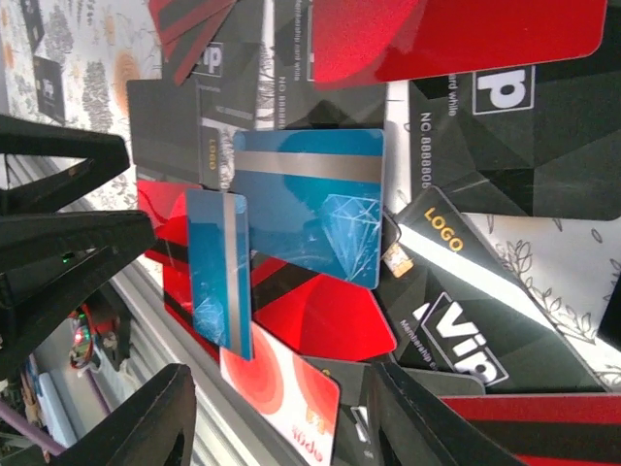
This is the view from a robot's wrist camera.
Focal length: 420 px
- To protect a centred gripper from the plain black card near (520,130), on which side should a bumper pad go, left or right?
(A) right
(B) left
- A
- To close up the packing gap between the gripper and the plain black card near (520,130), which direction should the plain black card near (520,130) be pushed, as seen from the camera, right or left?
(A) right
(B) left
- B
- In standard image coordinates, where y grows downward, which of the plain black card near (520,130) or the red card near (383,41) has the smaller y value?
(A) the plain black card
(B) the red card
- B
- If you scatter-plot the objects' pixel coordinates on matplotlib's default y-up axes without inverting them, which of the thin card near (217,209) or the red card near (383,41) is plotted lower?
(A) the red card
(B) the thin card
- A
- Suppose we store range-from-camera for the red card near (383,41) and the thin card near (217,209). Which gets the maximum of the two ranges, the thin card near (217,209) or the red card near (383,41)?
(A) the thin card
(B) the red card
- A
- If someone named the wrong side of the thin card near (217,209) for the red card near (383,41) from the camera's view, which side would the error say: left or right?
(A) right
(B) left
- B
